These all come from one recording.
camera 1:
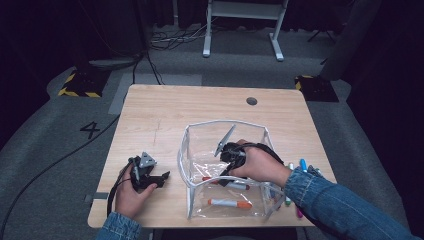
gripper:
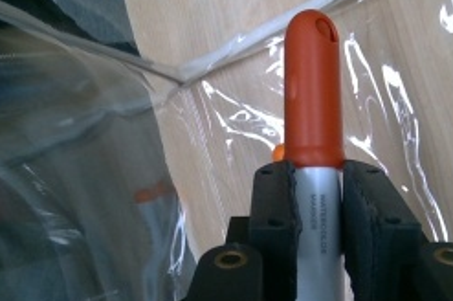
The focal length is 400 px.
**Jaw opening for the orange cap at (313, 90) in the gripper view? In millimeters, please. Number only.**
18

